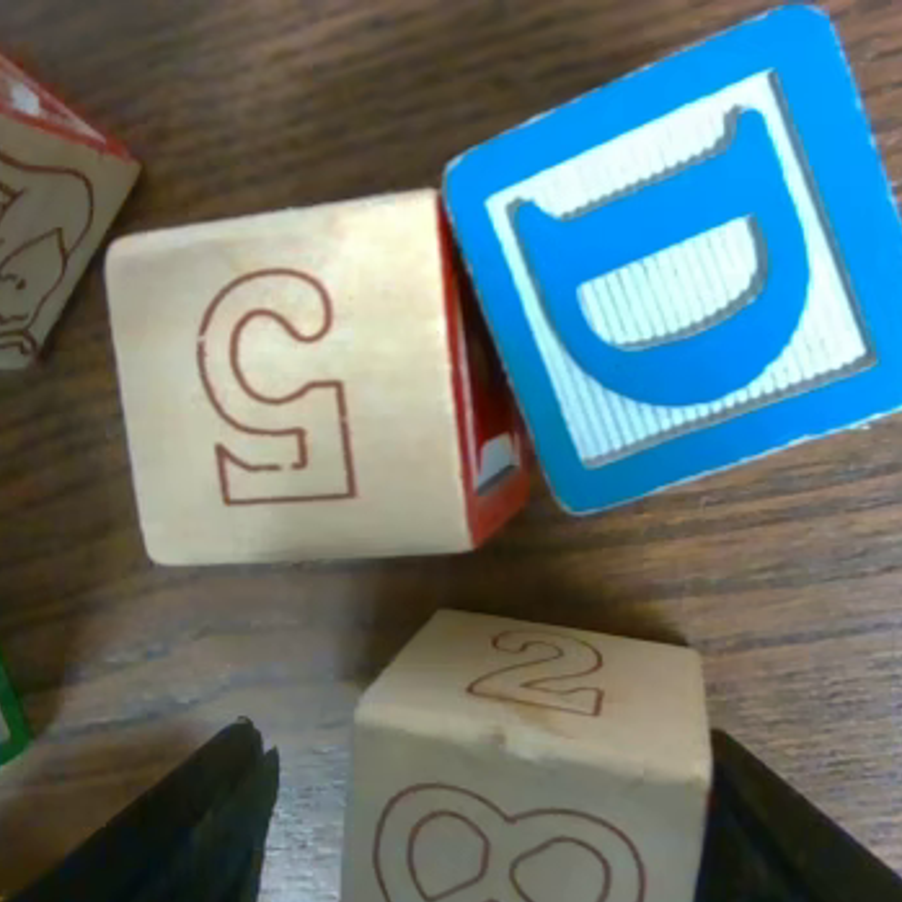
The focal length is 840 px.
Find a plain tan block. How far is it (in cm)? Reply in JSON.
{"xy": [533, 763], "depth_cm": 7.5}
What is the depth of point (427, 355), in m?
0.067
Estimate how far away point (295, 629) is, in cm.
10.8
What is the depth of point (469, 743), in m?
0.076
